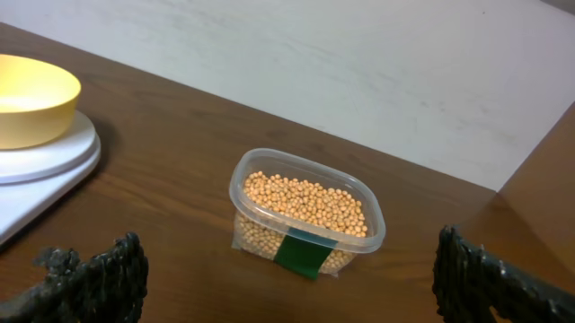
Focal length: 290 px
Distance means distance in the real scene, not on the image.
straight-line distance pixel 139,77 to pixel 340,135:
16.7 inches
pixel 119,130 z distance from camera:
15.9 inches
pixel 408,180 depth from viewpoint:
21.9 inches
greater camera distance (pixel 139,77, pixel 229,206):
pixel 139,77
